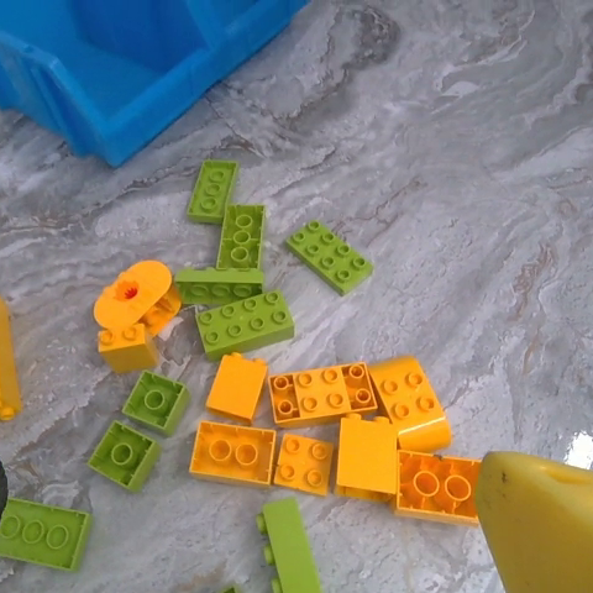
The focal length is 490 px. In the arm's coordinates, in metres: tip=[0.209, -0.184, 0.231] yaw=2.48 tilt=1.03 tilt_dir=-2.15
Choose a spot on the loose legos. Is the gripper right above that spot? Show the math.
Loose legos: at (323, 397)
Where the gripper would land: (283, 562)
Offset right in the image ≈ 0.029 m
Offset up in the image ≈ 0.093 m
Image right, in the arm's axes = (cos(yaw), sin(yaw)) = (cos(2.48), sin(2.48)) = (-0.789, 0.614)
Image up, in the arm's axes = (-sin(yaw), cos(yaw)) = (-0.614, -0.789)
Move = offset right * image right + offset up * image up = 0.029 * (-0.789, 0.614) + 0.093 * (-0.614, -0.789) = (-0.080, -0.056) m
Goal = tip + move = (0.209, -0.184) + (-0.080, -0.056) = (0.129, -0.240) m
Length of the move = sqrt((-0.080)^2 + (-0.056)^2) = 0.098 m
Lined up (within 0.02 m)? 0.098 >= 0.02, so no
